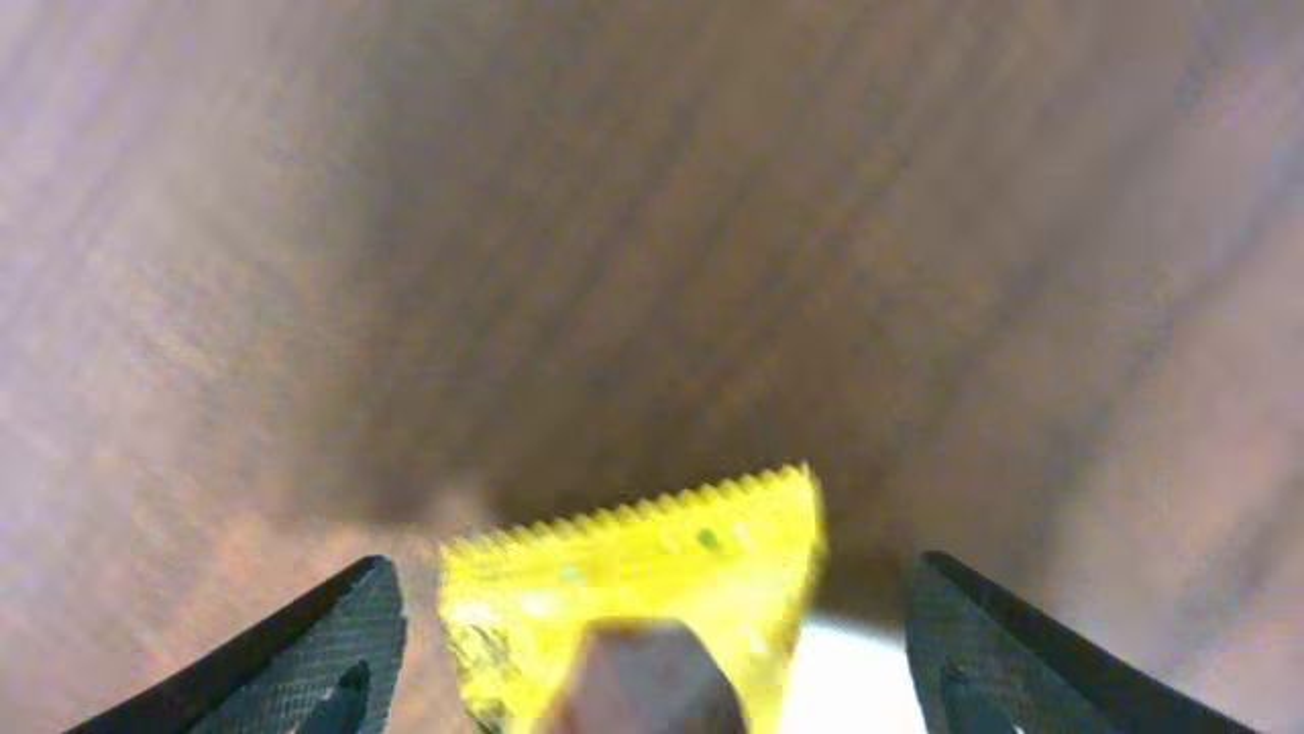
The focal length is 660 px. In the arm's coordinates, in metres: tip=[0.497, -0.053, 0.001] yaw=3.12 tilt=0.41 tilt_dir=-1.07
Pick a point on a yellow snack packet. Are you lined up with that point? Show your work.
Yellow snack packet: at (673, 541)
Going straight down, the gripper lands at: (644, 606)
Error right in the picture ≈ 0.004 m
Error up in the picture ≈ 0.010 m
Picture right, in the arm's axes = (cos(yaw), sin(yaw)) = (cos(3.12), sin(3.12)) = (-1.000, 0.022)
Picture up, in the arm's axes = (-sin(yaw), cos(yaw)) = (-0.022, -1.000)
Move = error right × picture right + error up × picture up = 0.004 × (-1.000, 0.022) + 0.010 × (-0.022, -1.000) = (-0.004, -0.010) m
New position = tip + move = (0.497, -0.053) + (-0.004, -0.010) = (0.493, -0.063) m
Length of the move = √((-0.004)² + (-0.010)²) = 0.011 m
Lined up (within 0.02 m)? 0.011 < 0.02, so yes
